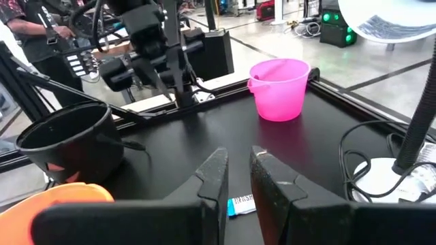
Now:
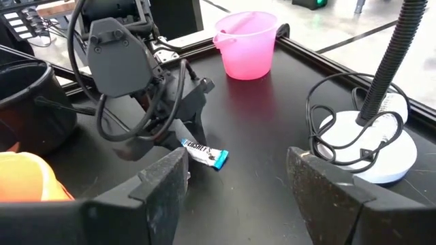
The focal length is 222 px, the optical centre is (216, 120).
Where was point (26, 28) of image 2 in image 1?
[81, 68]
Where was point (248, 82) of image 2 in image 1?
[280, 123]
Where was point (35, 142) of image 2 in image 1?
[90, 172]
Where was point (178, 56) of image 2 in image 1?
[214, 97]
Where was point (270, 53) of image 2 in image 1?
[302, 98]
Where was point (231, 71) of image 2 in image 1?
[263, 113]
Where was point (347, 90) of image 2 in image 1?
[382, 135]
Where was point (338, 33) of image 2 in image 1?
[369, 70]
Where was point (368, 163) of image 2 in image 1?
hidden
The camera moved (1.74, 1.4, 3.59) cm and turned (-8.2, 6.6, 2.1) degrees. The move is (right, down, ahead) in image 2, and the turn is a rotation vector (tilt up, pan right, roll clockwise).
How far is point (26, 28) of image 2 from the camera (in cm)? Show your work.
Match in image 1: (81, 68)
Lens distortion: small
With the camera's turn undone = (81, 68) rotated by (8.2, -6.6, -2.1) degrees = (33, 33)
Parallax in x = 33 - 26 = 7 px, too small to triangulate
Depth by eye: about 149.5 cm
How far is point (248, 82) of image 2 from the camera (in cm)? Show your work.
Match in image 1: (280, 123)
Lens distortion: small
With the camera's turn undone = (280, 123) rotated by (8.2, -6.6, -2.1) degrees = (253, 90)
Parallax in y = 90 - 82 = 8 px, too small to triangulate
Depth by eye: about 51.6 cm
